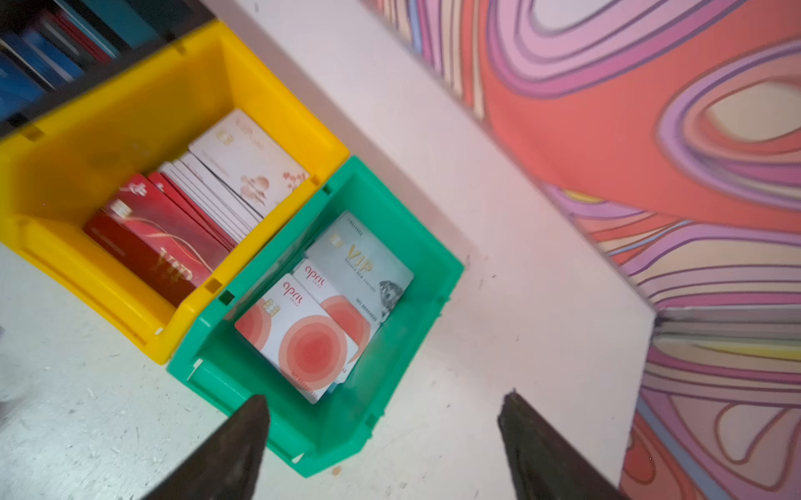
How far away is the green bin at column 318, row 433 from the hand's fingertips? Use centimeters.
14.4

